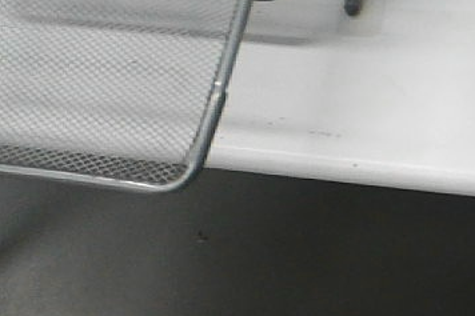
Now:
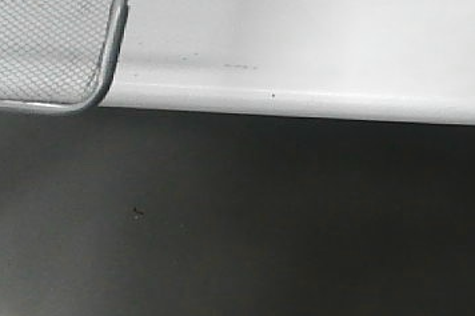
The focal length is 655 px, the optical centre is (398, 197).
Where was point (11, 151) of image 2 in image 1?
hidden
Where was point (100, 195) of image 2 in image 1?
[166, 218]
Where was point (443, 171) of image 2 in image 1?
out of view
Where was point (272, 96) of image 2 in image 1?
[357, 166]
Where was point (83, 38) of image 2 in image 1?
[175, 97]
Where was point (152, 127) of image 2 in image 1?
hidden
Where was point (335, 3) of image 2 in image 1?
[425, 72]
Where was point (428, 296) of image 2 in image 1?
out of view
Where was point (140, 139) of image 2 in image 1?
hidden
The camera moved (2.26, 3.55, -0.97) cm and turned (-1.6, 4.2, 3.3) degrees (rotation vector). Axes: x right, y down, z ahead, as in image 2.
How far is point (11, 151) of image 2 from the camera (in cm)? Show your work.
In image 1: hidden, so can't triangulate
Estimated depth: about 120.6 cm
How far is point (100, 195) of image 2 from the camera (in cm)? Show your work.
In image 1: (166, 218)
Lens distortion: small
Corrected for the turn = (166, 218) rotated by (1.6, -4.2, -3.3) degrees = (112, 215)
Disparity in y = 215 - 195 = 20 px
Pixels from centre = 215 - 197 = 18 px
Depth = (focal length * move down - pixels from centre * move ahead) / disparity = (655 * 3.55 - 18 * (-0.97)) / 20 = (2325.25 - (-17.46)) / 20 = 2342.71 / 20 = 117.1 cm
